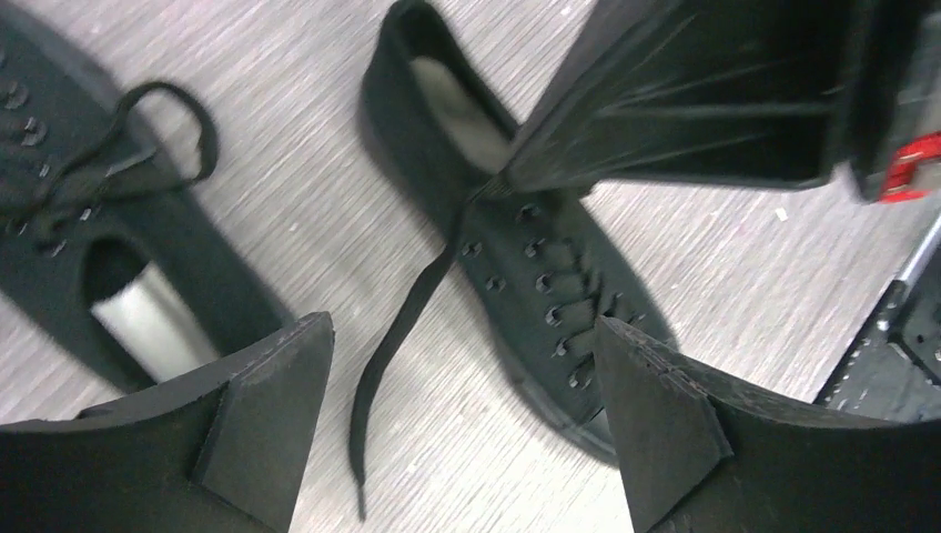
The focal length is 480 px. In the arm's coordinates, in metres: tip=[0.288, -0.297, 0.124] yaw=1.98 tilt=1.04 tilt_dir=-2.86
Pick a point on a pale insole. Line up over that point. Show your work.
Pale insole: at (475, 133)
Spot straight below the gripper: (418, 333)
Gap right in the picture ~ 0.018 m
Gap up in the picture ~ 0.090 m
Picture right, in the arm's axes = (cos(yaw), sin(yaw)) = (cos(1.98), sin(1.98)) = (-0.398, 0.917)
Picture up, in the arm's axes = (-sin(yaw), cos(yaw)) = (-0.917, -0.398)
Move = gap right * picture right + gap up * picture up = 0.018 * (-0.398, 0.917) + 0.090 * (-0.917, -0.398) = (-0.090, -0.019) m
Goal = tip + move = (0.288, -0.297) + (-0.090, -0.019) = (0.198, -0.316) m
Distance to move = sqrt((-0.090)**2 + (-0.019)**2) = 0.092 m
Lined up to begin with (within 0.02 m)? 0.092 >= 0.02, so no
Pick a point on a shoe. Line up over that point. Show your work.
Shoe: at (554, 278)
Spot straight below the gripper: (418, 333)
Gap right in the picture ~ 0.055 m
Gap up in the picture ~ 0.024 m
Picture right, in the arm's axes = (cos(yaw), sin(yaw)) = (cos(1.98), sin(1.98)) = (-0.398, 0.917)
Picture up, in the arm's axes = (-sin(yaw), cos(yaw)) = (-0.917, -0.398)
Move = gap right * picture right + gap up * picture up = 0.055 * (-0.398, 0.917) + 0.024 * (-0.917, -0.398) = (-0.044, 0.041) m
Goal = tip + move = (0.288, -0.297) + (-0.044, 0.041) = (0.244, -0.256) m
Distance to move = sqrt((-0.044)**2 + 0.041**2) = 0.060 m
Lined up to begin with (within 0.02 m)? 0.060 >= 0.02, so no
